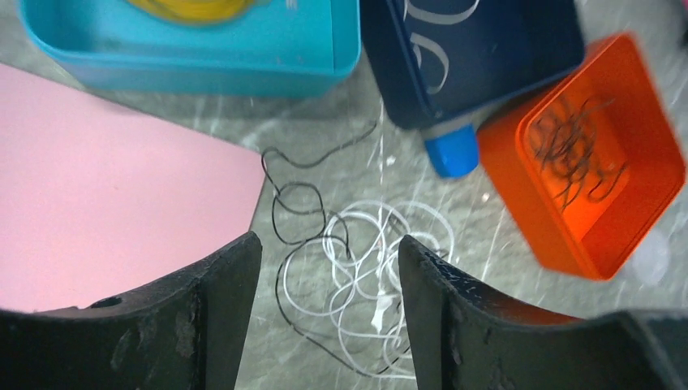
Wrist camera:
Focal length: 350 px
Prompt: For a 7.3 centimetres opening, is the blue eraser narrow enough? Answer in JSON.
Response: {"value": true}

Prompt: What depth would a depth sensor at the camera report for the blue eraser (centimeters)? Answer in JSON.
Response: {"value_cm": 30.5}

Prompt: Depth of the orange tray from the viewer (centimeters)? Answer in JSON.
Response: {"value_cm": 39.3}

